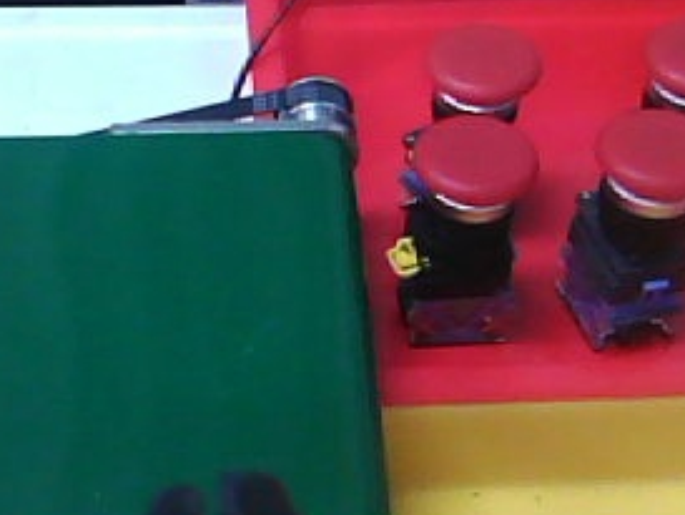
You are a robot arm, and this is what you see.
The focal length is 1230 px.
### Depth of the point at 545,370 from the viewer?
About 38.6 cm.

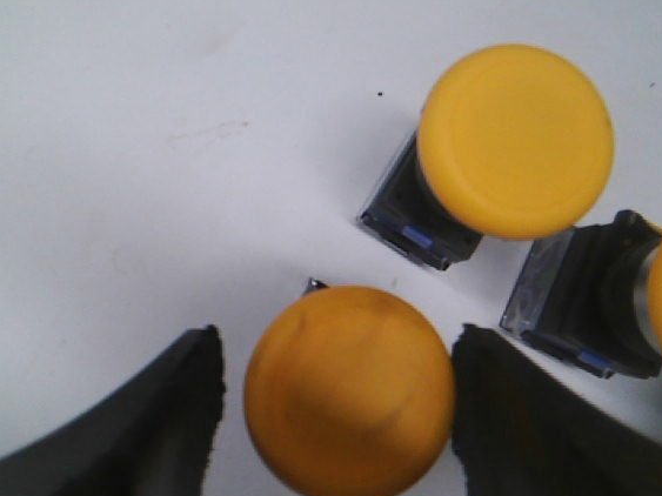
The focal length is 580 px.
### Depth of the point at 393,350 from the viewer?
About 10.3 cm.

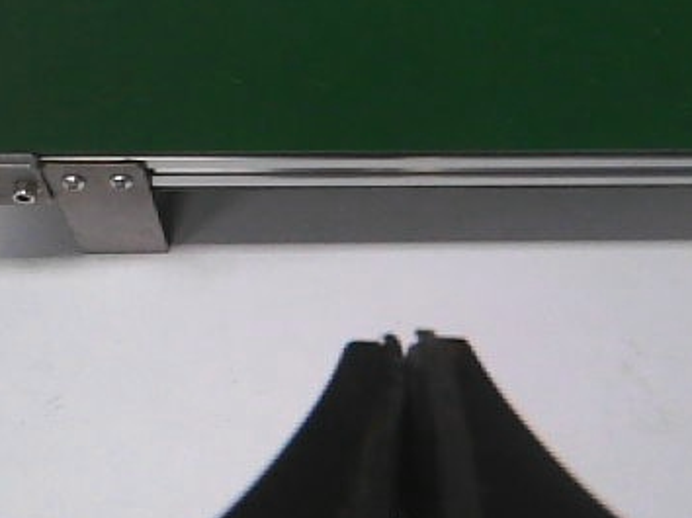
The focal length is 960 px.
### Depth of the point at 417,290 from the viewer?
About 38.5 cm.

